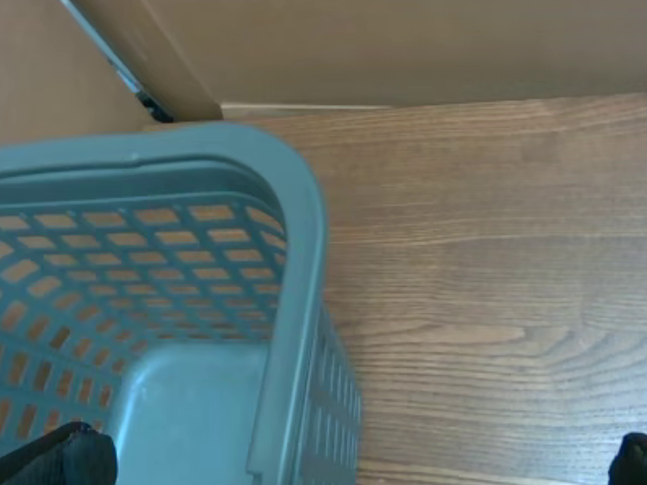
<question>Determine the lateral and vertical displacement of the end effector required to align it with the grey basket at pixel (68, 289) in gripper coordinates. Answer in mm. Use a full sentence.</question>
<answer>The alignment correction needed for the grey basket at pixel (68, 289) in gripper coordinates is 219 mm to the left and 118 mm down.</answer>
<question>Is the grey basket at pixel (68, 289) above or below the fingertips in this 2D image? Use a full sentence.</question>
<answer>The grey basket at pixel (68, 289) appears above the fingertips in the 2D image.</answer>
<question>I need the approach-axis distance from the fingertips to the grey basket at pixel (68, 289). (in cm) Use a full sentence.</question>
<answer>Along the gripper's pointing direction, the grey basket at pixel (68, 289) lies ahead of the fingertips by 28.1 cm.</answer>
